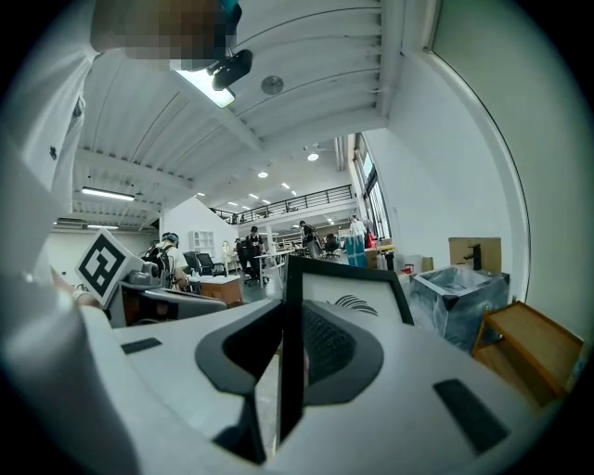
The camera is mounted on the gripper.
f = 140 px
How far is the spot at column 323, row 121 to the spot at column 373, row 228? (in m) Format: JSON
Answer:
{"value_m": 4.26}
How far is the spot at column 251, row 293 to the spot at column 262, row 217? (in m) Format: JSON
Answer:
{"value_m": 4.05}
How far is the spot at column 333, row 107 to the spot at column 184, row 179? (in m) Format: JSON
Answer:
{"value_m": 3.04}
What's the camera depth reading for the spot at column 323, row 121? (in m) Format: JSON
Answer:
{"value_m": 1.68}
